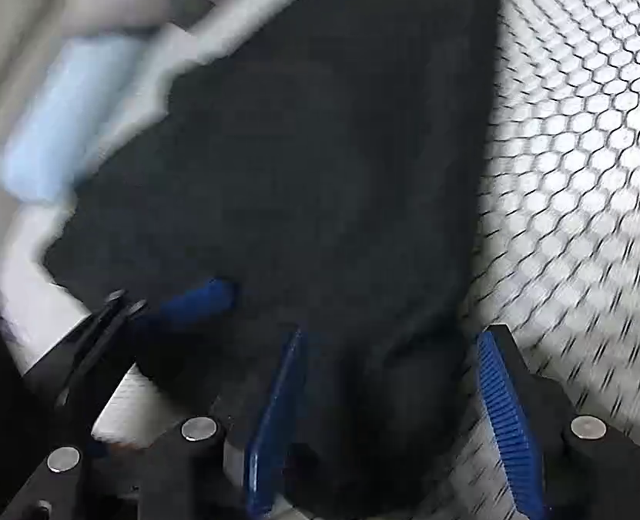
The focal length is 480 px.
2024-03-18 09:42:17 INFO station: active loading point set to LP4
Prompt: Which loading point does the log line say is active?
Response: The active loading point is LP4.

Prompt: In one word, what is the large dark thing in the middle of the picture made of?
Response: Fabric

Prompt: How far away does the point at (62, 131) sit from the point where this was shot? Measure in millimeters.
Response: about 822 millimeters

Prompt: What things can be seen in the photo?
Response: Dark fabric, gripper fingers, a patterned silvery surface, and a blurry light blue object.

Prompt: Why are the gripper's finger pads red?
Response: They aren't red; they're blue.

